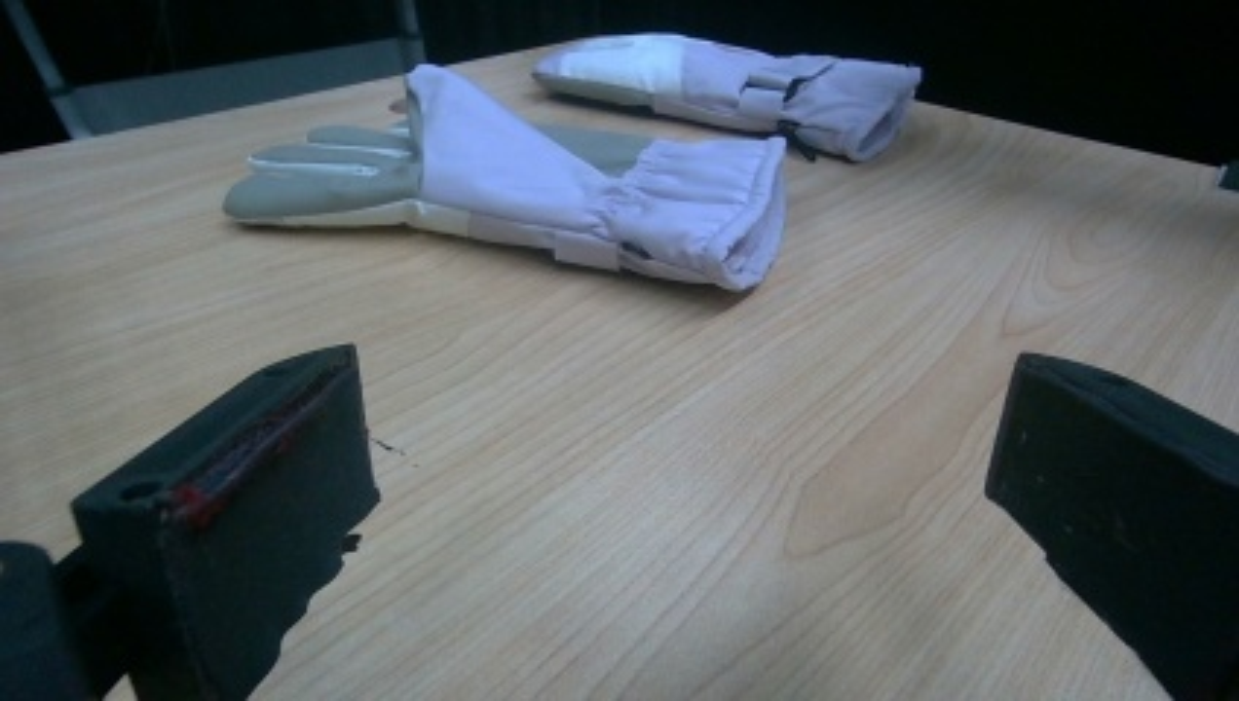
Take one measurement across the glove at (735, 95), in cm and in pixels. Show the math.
Actual size ≈ 23.6 cm
Edges: (536, 69), (901, 118)
Size in the image = √((901 - 536)² + (118 - 69)²) = 368 px
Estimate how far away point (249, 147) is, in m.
0.375
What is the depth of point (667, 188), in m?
0.245
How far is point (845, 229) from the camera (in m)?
0.284
